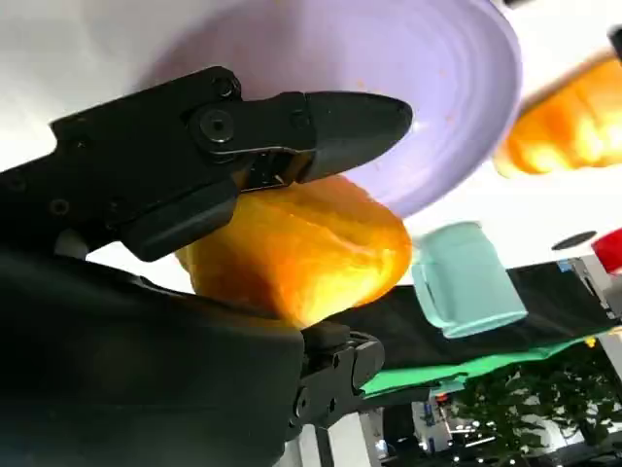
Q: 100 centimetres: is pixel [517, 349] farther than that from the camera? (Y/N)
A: N
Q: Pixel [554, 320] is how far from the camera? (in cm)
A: 86.3
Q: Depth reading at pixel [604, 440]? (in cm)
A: 358.4
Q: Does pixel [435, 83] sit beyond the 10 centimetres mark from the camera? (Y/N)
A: Y
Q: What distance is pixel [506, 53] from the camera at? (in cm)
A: 16.0
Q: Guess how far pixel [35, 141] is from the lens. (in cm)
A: 17.5
